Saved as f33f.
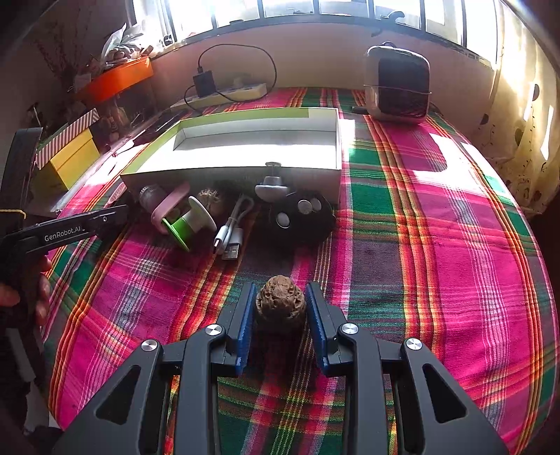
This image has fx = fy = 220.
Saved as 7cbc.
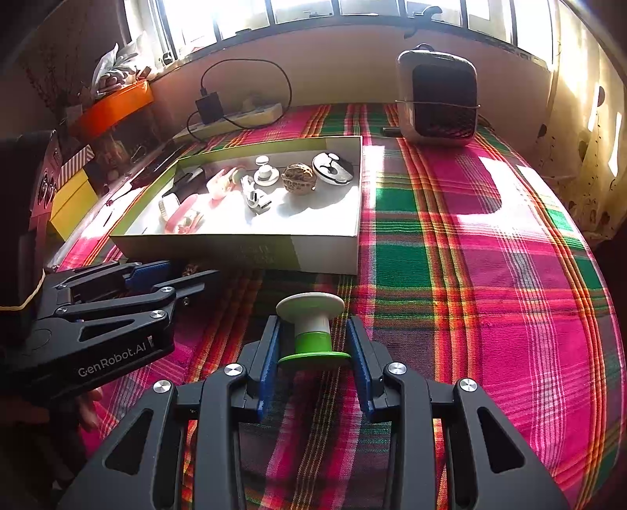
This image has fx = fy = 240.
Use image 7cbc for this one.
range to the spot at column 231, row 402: 6.5 cm.
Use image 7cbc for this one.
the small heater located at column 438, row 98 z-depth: 21.2 cm.
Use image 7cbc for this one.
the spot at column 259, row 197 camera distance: 21.7 cm.
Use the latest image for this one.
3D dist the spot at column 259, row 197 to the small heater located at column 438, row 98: 24.7 cm.
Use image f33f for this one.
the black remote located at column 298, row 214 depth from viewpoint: 14.6 cm.
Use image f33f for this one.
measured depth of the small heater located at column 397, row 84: 23.1 cm.
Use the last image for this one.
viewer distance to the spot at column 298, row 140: 23.2 cm.
